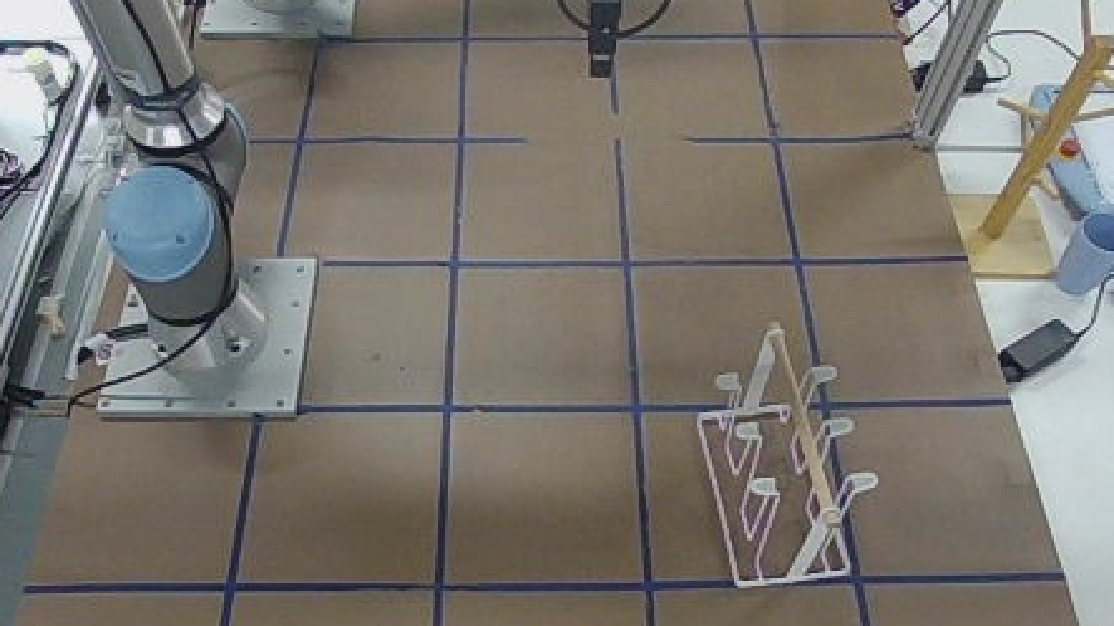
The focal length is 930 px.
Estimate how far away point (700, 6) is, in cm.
157.6
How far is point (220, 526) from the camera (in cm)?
109.8
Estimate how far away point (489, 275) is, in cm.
128.6
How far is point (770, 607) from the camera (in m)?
1.044
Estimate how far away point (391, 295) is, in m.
1.267
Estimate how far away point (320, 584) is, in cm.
106.3
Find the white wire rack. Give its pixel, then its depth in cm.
(783, 496), 111.8 cm
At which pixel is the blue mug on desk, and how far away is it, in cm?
(1100, 245), 129.5 cm
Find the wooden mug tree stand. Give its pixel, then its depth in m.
(997, 235), 1.397 m
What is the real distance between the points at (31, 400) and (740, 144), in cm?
167.4
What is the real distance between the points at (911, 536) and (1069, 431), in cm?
34.0
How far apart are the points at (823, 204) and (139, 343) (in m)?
0.969
